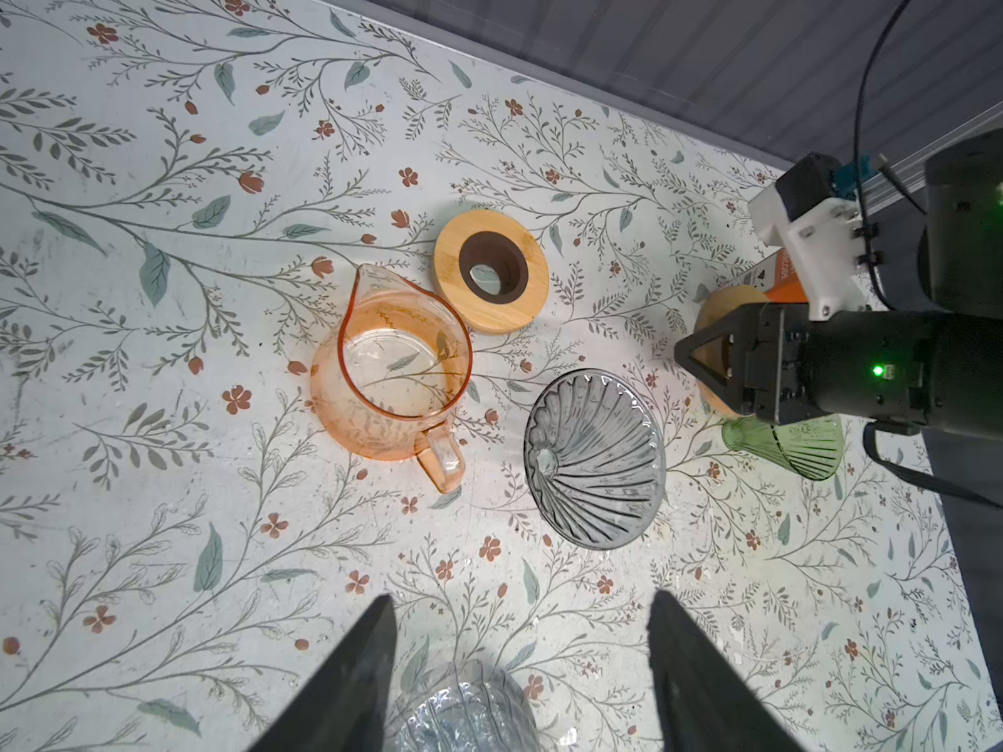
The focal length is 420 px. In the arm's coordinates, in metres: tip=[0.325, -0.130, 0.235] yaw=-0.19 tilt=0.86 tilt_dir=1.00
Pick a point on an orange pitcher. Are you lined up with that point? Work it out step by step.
Orange pitcher: pixel (391, 371)
Going straight down, the gripper lands at: (389, 556)
Offset right in the image ≈ -0.010 m
Offset up in the image ≈ 0.121 m
Image right, in the arm's axes = (cos(yaw), sin(yaw)) = (cos(-0.19), sin(-0.19)) = (0.982, -0.189)
Image up, in the arm's axes = (-sin(yaw), cos(yaw)) = (0.189, 0.982)
Move = offset right × image right + offset up × image up = -0.010 × (0.982, -0.189) + 0.121 × (0.189, 0.982) = (0.013, 0.121) m
Goal = tip + move = (0.325, -0.130) + (0.013, 0.121) = (0.338, -0.009) m
Distance to move = √(0.013² + 0.121²) = 0.122 m
Lined up (within 0.02 m)? 0.122 ≥ 0.02, so no
